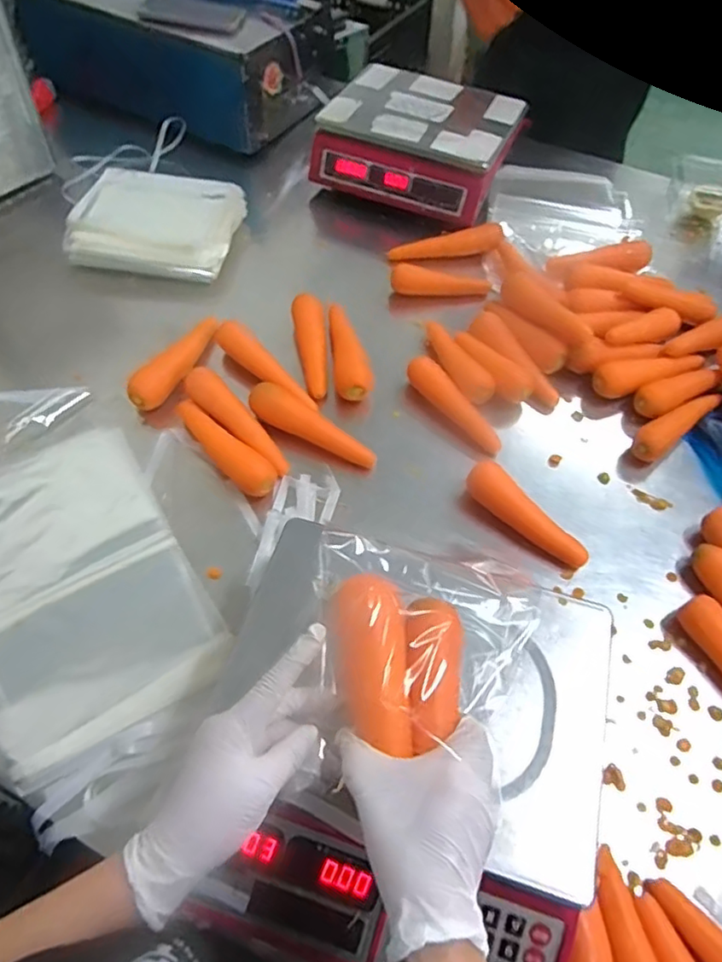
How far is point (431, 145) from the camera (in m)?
0.953
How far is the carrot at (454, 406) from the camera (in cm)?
73.5
